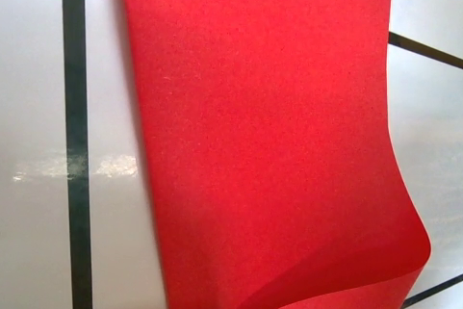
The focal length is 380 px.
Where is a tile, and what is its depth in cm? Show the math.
Pixel: (437, 100)
Opposite edges: (438, 63), (438, 283)
Apparent size = 283 - 63 = 220 px
Actual size ~ 9.7 cm
Depth = focal length * actual size / apparent size = 380 * 9.7 / 220 = 16.8 cm
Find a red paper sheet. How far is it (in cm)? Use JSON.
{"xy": [287, 219], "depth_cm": 10.6}
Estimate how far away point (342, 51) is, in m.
0.111
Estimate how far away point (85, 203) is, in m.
0.073
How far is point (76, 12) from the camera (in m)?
0.068
